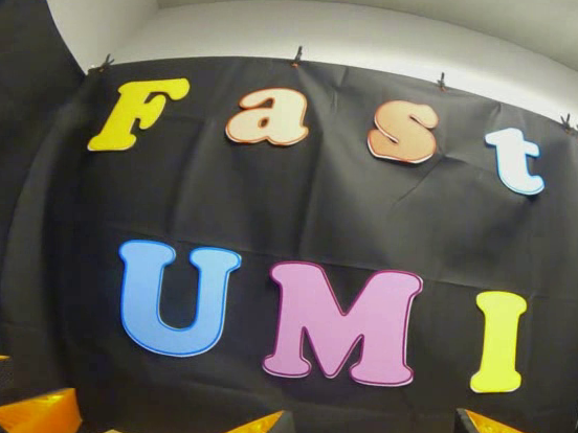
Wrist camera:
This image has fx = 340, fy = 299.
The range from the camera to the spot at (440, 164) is 88 cm.
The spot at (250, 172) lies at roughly 90 cm from the camera.
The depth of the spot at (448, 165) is 88 cm.
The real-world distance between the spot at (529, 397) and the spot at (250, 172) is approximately 105 cm.
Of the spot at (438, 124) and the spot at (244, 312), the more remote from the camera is the spot at (438, 124).
